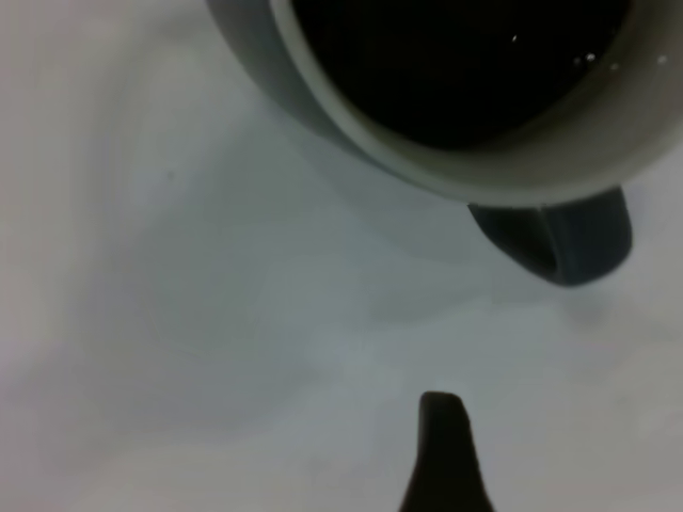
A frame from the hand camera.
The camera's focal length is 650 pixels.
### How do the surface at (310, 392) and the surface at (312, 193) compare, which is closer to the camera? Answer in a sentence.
Of the two, the surface at (310, 392) and the surface at (312, 193), the one nearest the camera is the surface at (312, 193).

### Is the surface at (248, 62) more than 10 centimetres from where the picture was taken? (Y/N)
Y

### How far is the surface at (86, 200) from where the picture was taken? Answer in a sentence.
The range from the camera to the surface at (86, 200) is 18 centimetres.

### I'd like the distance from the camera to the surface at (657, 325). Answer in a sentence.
The range from the camera to the surface at (657, 325) is 25 centimetres.

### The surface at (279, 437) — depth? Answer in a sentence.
The surface at (279, 437) appears at a camera distance of 23 centimetres.

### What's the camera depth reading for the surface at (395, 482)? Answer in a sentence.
The estimated depth of the surface at (395, 482) from the camera is 25 centimetres.

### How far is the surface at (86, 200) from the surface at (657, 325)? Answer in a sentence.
The surface at (86, 200) and the surface at (657, 325) sit about 21 centimetres from each other.

